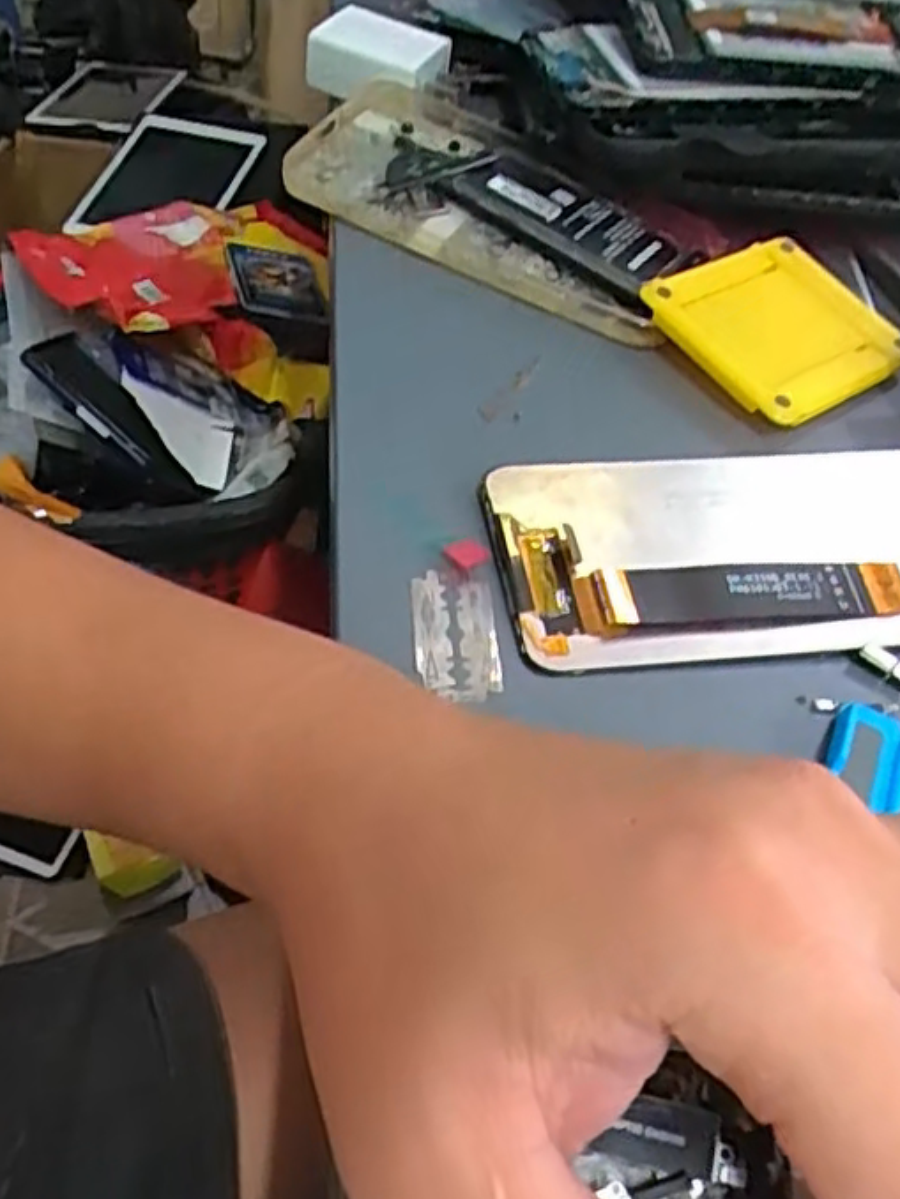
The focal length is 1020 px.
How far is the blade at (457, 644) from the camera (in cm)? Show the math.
Endpoints: (452, 570), (461, 702)
Actual span: about 3.5 cm
Apparent span = sqrt((461 - 452)^2 + (702 - 570)^2) = 132 px
Depth = focal length * actual span / apparent span = 1020 * 3.5 / 132 = 27.0 cm
